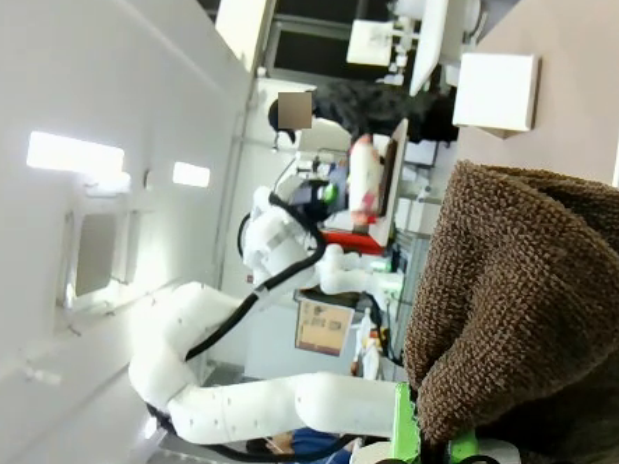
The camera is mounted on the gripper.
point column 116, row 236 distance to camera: 3.3 m
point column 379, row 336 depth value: 2.5 m
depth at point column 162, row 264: 4.2 m
